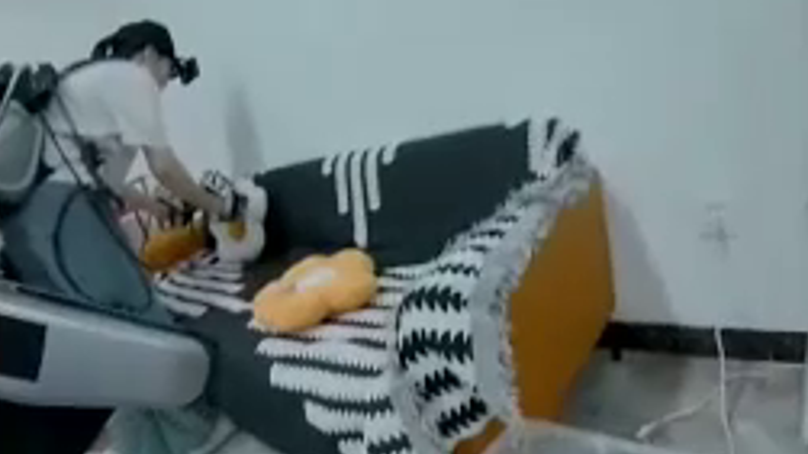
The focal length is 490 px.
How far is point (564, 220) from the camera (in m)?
0.882
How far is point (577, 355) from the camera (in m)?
0.986
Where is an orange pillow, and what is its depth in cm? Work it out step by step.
Position in the image: (320, 291)
Edges: (255, 314), (372, 268)
Size in pixels = √((372 - 255)² + (314 - 268)²) = 126 px
Physical size ≈ 27.1 cm
Distance from the camera = focal length × physical size / size in pixels = 490 × 27.1 / 126 = 105.4 cm
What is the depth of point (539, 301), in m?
0.788
